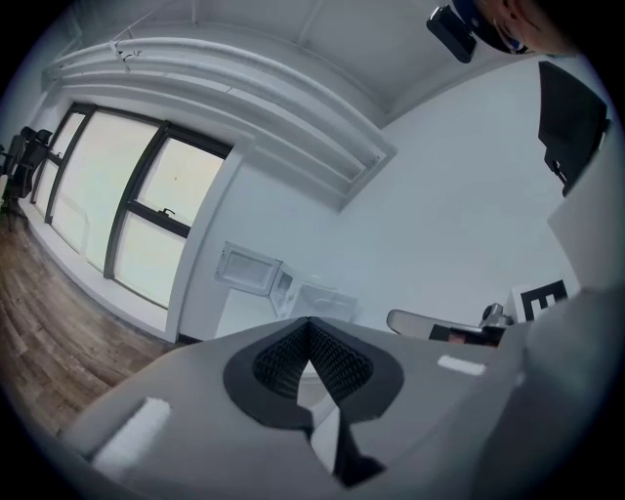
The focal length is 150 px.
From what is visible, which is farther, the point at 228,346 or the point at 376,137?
the point at 376,137

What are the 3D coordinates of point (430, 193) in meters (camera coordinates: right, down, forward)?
(0.573, -0.261, 0.576)

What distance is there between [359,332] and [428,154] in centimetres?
103.3

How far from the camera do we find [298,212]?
1.176 meters

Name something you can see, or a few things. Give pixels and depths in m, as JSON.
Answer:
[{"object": "microwave", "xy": [327, 300], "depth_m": 0.565}]

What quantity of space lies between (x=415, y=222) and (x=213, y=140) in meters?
1.702

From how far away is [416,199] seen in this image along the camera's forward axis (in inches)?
25.26

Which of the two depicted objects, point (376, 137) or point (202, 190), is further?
point (202, 190)

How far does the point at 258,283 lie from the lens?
0.836 metres

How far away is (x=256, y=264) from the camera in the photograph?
82.7 centimetres

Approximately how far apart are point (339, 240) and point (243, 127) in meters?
1.216

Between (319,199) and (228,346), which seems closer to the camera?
(228,346)

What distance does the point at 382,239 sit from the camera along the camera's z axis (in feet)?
2.495

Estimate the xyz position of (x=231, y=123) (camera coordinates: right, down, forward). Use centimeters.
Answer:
(-64.3, -100.6, 89.3)

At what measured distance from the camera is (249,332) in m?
0.082

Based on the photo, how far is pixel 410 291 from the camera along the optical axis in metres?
0.516

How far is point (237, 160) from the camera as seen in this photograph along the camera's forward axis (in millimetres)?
945

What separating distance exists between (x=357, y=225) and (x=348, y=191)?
1.658ft
